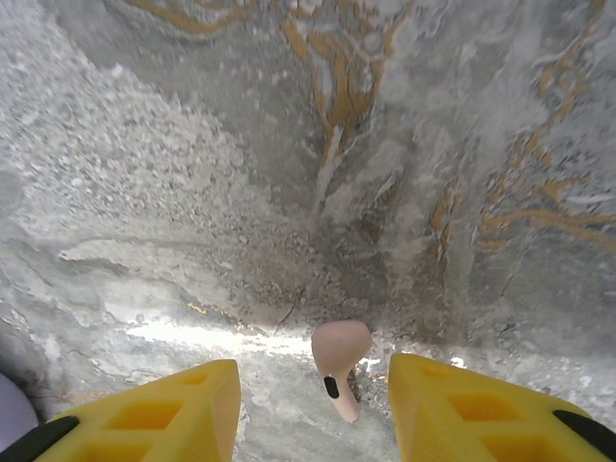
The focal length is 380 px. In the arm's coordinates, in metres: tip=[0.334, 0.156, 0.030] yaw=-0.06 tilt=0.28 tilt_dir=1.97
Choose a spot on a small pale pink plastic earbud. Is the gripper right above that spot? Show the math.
Small pale pink plastic earbud: pixel (339, 354)
Going straight down, the gripper lands at: (317, 354)
Gap right in the image ≈ 0.006 m
Gap up in the image ≈ 0.000 m
Image right, in the arm's axes = (cos(yaw), sin(yaw)) = (cos(-0.06), sin(-0.06)) = (0.998, -0.060)
Image up, in the arm's axes = (-sin(yaw), cos(yaw)) = (0.060, 0.998)
Move = gap right * image right + gap up * image up = 0.006 * (0.998, -0.060) + 0.000 * (0.060, 0.998) = (0.006, 0.000) m
Target = tip + move = (0.334, 0.156) + (0.006, 0.000) = (0.340, 0.156) m
Distance to move = sqrt(0.006^2 + 0.000^2) = 0.006 m
Lined up (within 0.02 m)? 0.006 < 0.02, so yes
